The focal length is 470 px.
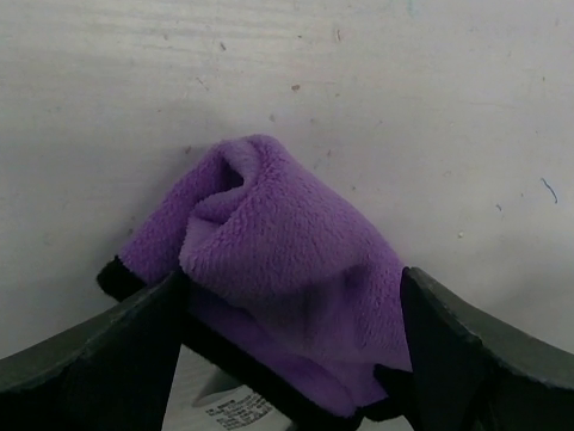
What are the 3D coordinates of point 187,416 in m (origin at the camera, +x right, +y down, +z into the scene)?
(-0.040, 0.082, 0.197)

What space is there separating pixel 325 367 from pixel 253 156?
92 millimetres

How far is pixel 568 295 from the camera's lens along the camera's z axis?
11.83 inches

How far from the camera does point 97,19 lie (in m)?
0.151

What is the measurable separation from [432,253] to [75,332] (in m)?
0.183

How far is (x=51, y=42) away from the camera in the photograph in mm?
148

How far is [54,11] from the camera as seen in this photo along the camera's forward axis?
146mm

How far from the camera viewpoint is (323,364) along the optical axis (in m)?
0.185

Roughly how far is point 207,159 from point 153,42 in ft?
0.152

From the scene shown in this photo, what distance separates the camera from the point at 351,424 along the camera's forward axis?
0.691ft

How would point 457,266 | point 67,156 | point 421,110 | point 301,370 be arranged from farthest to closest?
point 457,266, point 421,110, point 301,370, point 67,156

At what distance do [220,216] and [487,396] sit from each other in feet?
0.293

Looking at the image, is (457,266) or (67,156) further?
(457,266)

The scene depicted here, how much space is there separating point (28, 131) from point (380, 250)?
120 millimetres

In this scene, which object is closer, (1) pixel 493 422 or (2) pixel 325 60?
(1) pixel 493 422

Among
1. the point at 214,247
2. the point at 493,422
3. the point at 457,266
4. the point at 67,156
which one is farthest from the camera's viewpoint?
the point at 457,266

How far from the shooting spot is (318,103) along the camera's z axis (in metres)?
0.191

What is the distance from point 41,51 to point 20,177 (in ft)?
0.130

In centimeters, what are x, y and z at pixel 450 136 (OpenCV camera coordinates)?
(8.2, -3.9, 22.6)

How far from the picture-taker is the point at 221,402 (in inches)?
7.87

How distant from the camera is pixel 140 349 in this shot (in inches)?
4.31

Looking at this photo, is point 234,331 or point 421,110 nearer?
point 234,331

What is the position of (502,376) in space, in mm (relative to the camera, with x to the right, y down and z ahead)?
(34, 25, 70)
